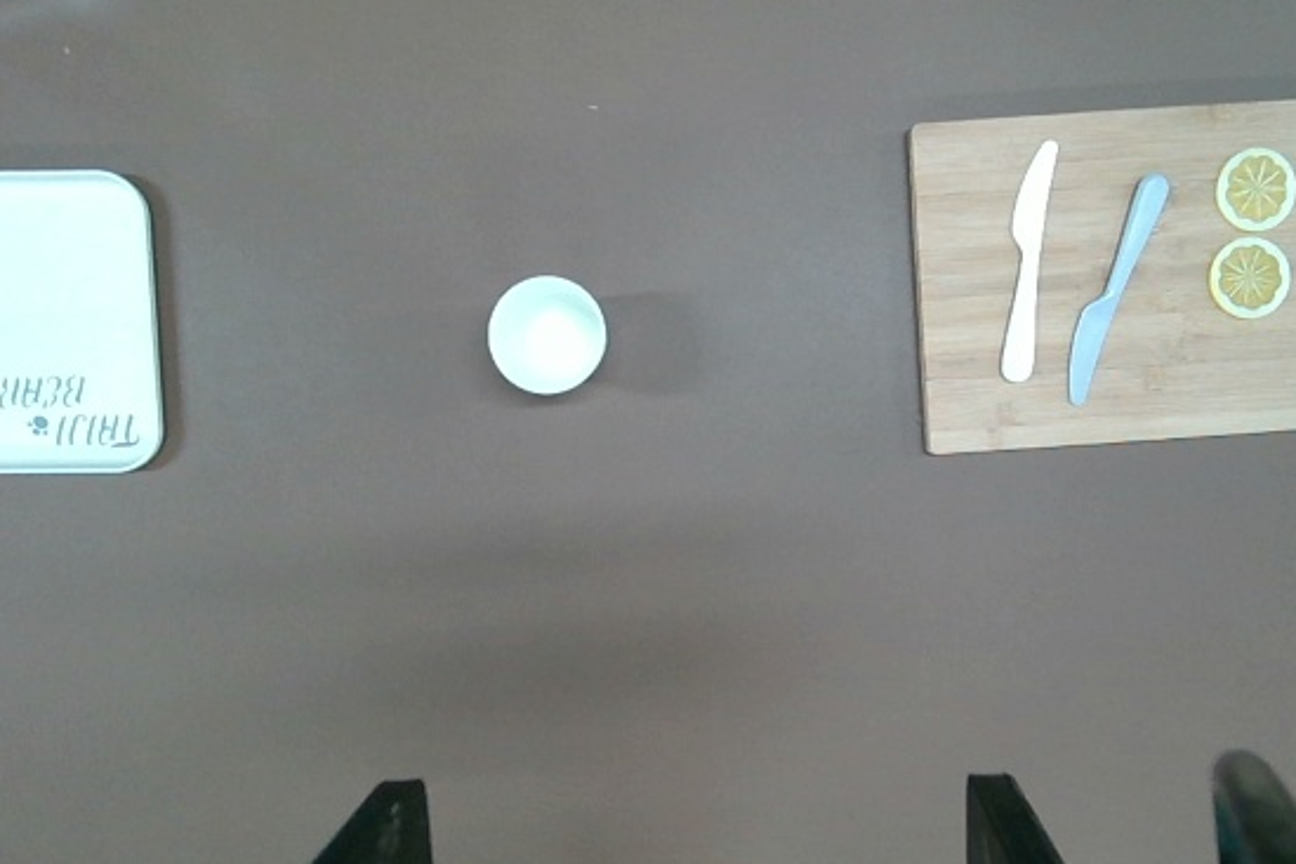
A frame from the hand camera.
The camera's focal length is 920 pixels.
1. What's the white cup's width? (in centimetres) Just the number.
7.7
2. Estimate depth: the white cup. (in centimetres) Just the number.
60.2
